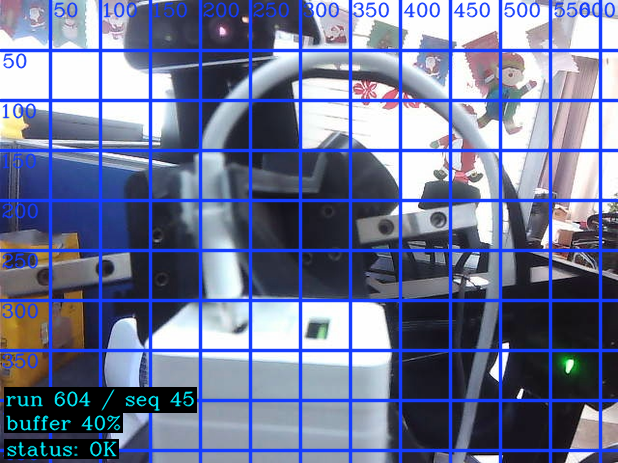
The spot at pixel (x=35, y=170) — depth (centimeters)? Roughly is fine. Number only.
79
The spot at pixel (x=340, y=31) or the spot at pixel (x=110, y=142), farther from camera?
spot at pixel (x=340, y=31)
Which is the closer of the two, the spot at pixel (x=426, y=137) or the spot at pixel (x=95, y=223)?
spot at pixel (x=95, y=223)
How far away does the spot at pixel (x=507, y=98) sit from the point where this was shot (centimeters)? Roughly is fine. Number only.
164
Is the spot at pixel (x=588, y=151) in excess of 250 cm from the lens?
yes
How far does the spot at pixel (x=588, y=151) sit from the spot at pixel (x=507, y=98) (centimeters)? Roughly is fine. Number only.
215
